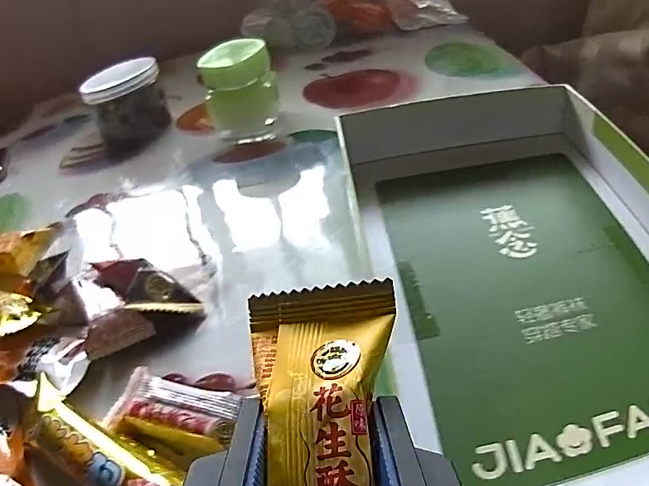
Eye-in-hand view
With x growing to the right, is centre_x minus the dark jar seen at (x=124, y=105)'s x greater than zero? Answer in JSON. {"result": "yes"}
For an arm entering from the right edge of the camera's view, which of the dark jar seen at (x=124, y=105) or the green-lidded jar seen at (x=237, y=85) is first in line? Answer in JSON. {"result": "the green-lidded jar"}
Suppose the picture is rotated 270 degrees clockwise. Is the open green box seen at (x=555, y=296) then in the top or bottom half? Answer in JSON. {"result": "top"}
